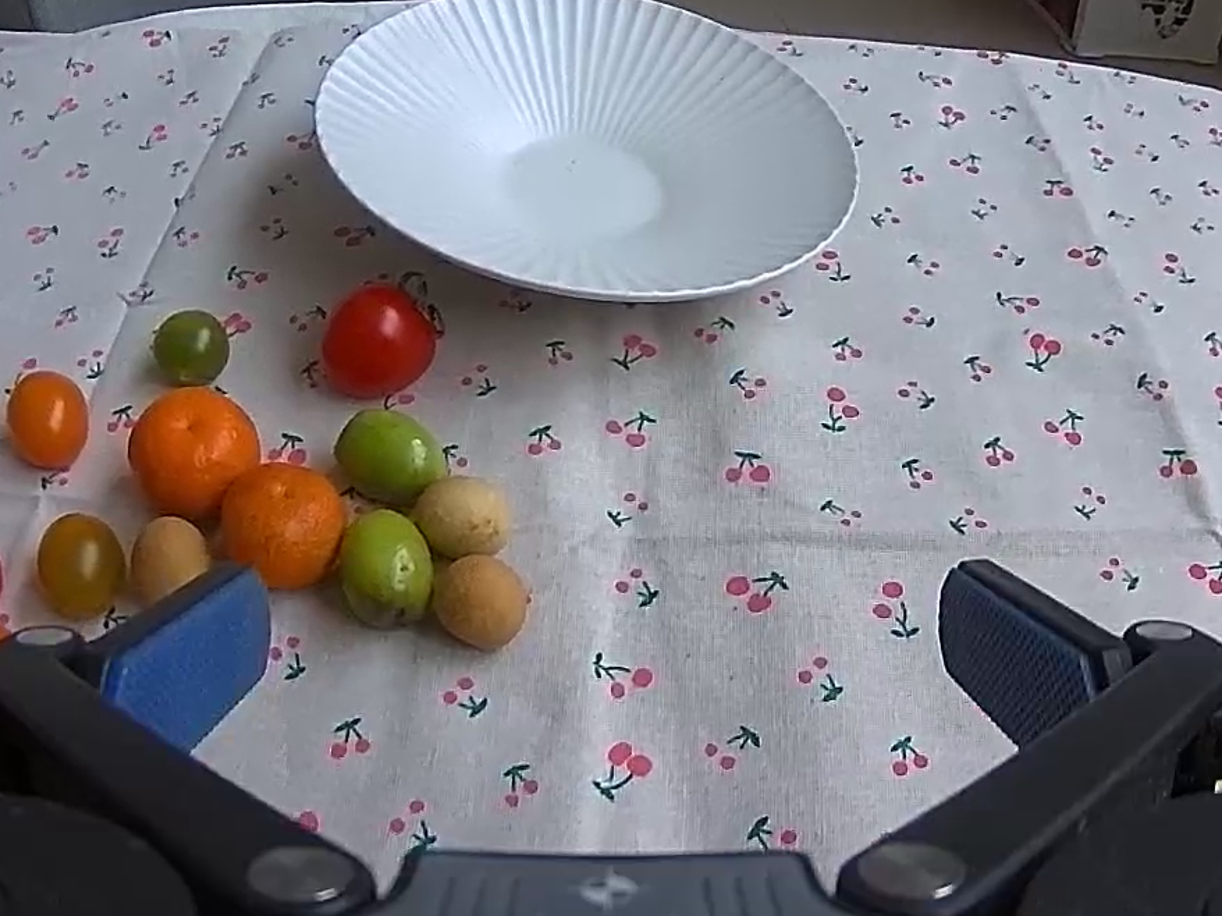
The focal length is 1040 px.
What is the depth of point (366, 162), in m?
0.366
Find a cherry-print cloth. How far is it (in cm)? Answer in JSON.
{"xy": [1126, 336], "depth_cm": 35.8}
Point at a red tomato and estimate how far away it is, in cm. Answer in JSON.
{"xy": [376, 348], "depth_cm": 32.9}
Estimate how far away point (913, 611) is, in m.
0.283
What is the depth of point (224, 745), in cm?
25.4
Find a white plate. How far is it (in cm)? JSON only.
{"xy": [578, 141], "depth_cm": 43.6}
